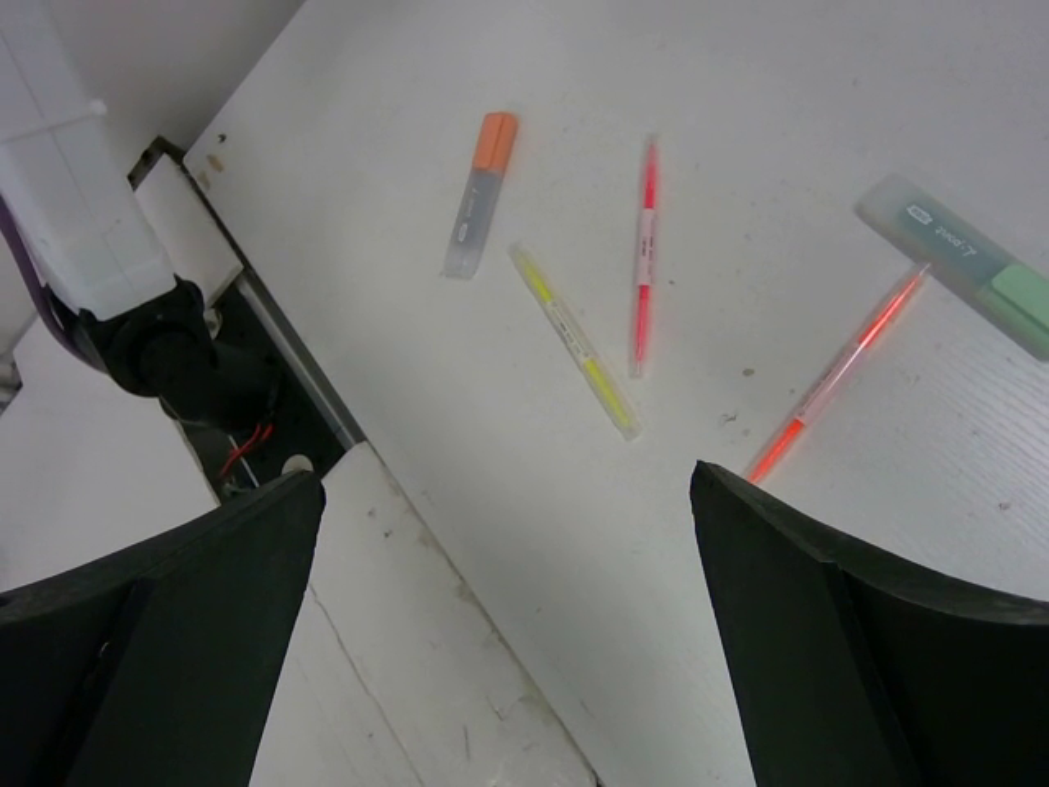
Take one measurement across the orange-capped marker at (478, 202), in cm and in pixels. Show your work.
True size ≈ 11.6 cm
Edge pixels: (458, 277), (503, 112)
Apparent size = √((503 - 458)² + (277 - 112)²) = 171 px
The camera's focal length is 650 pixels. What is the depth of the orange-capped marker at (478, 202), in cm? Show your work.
Depth = focal length × true size / apparent size = 650 × 11.6 / 171 = 44.1 cm
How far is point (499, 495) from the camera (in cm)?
40.0
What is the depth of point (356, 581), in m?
0.430
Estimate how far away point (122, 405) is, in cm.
57.8
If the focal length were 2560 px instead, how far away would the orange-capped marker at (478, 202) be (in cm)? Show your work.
Depth = focal length × true size / apparent size = 2560 × 11.6 / 171 = 173.7 cm
